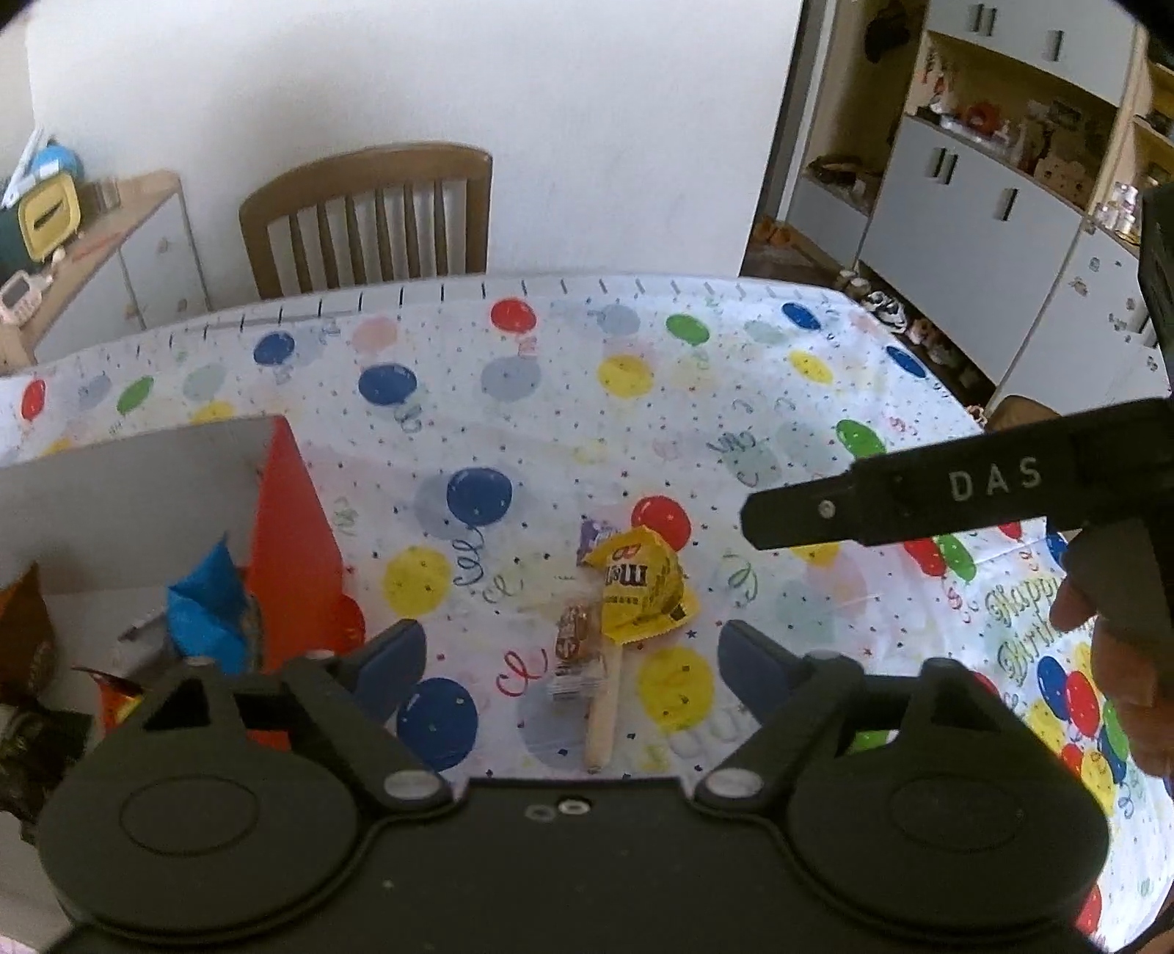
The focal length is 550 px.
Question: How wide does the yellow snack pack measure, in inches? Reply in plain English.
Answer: Looks like 1.5in.

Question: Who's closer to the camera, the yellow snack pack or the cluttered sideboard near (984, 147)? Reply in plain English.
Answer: Going with the yellow snack pack.

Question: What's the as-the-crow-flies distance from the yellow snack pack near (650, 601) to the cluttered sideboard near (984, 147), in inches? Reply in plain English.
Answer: I'd say 90.7in.

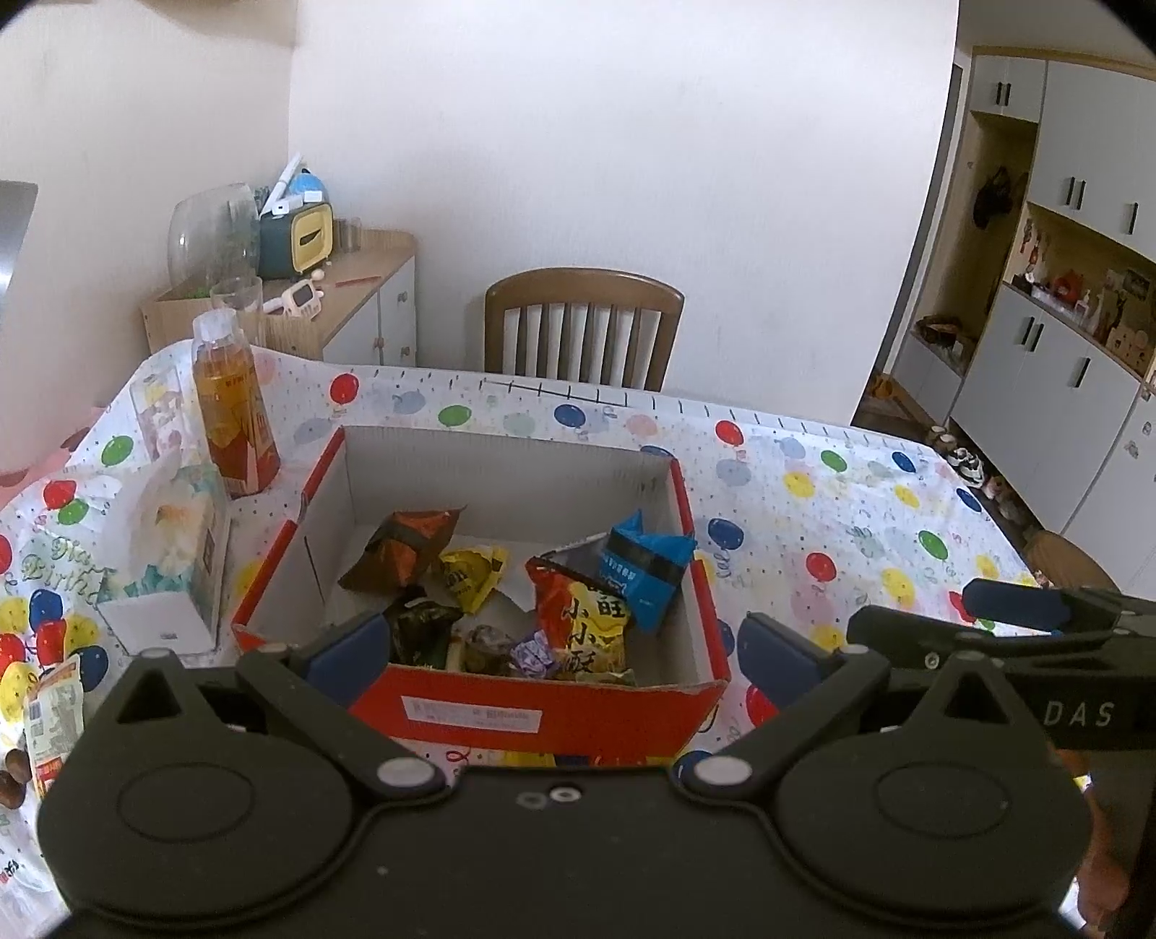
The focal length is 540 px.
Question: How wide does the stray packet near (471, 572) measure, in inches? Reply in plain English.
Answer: Looks like 1.7in.

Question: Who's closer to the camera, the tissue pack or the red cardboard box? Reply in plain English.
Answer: Going with the tissue pack.

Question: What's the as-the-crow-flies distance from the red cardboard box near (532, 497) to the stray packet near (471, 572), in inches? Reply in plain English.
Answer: I'd say 3.3in.

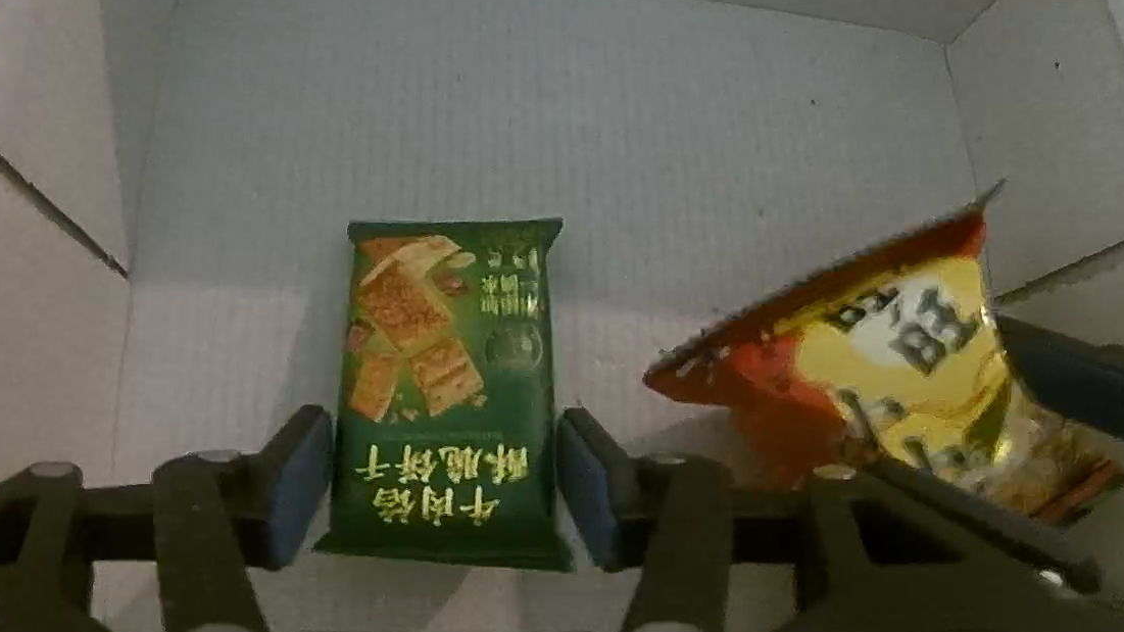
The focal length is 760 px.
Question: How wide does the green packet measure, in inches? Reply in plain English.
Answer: Looks like 1.7in.

